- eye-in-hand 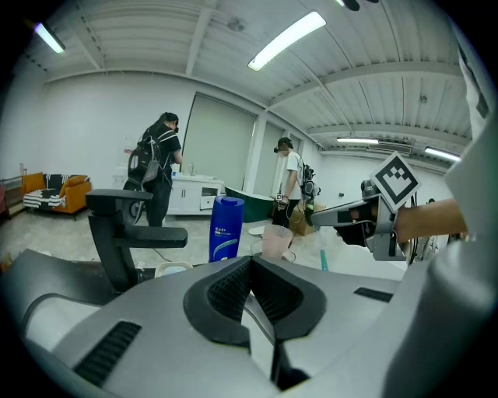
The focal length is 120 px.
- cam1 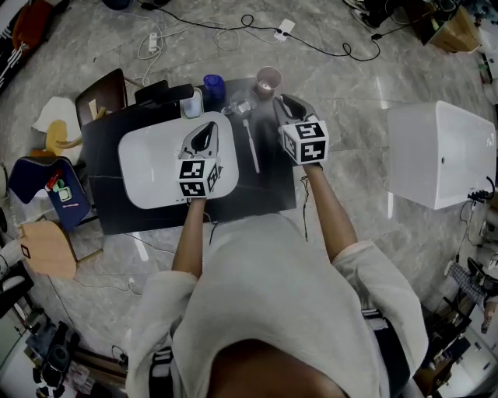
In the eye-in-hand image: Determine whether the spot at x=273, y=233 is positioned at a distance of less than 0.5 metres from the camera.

Yes.

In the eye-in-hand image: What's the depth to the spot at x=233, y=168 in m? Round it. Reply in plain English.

Measured from the camera, the spot at x=233, y=168 is 2.8 metres away.

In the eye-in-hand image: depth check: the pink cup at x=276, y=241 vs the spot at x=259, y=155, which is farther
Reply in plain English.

Depth comparison of the pink cup at x=276, y=241 and the spot at x=259, y=155: the farther is the spot at x=259, y=155.

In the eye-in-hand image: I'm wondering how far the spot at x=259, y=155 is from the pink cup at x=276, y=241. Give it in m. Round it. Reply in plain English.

In the real scene, the pink cup at x=276, y=241 and the spot at x=259, y=155 are separated by 2.9 metres, point to point.

